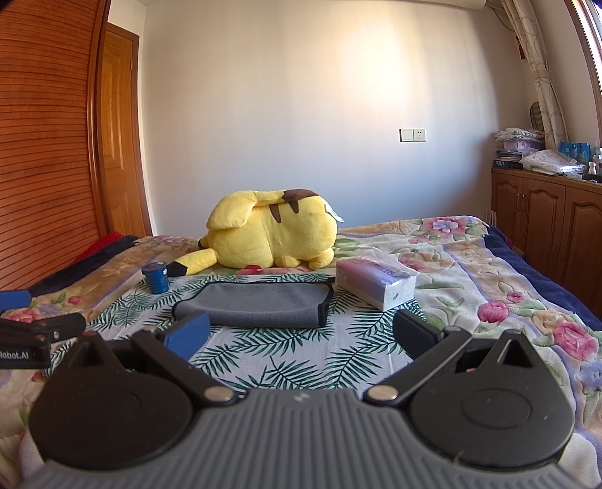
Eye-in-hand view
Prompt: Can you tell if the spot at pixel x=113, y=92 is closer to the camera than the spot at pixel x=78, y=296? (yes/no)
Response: no

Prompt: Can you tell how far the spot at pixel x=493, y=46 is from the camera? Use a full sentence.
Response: The camera sees the spot at pixel x=493, y=46 at a depth of 123 cm.

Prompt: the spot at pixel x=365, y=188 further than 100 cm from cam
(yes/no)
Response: yes

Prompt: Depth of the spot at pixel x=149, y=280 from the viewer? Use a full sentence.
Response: The z-distance from the camera to the spot at pixel x=149, y=280 is 60 cm.

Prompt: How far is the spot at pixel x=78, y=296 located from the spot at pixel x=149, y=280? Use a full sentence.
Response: The spot at pixel x=149, y=280 lies at a distance from the spot at pixel x=78, y=296 of about 25 cm.

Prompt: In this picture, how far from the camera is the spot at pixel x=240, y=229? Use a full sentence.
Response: Seen from the camera, the spot at pixel x=240, y=229 lies at a depth of 76 cm.

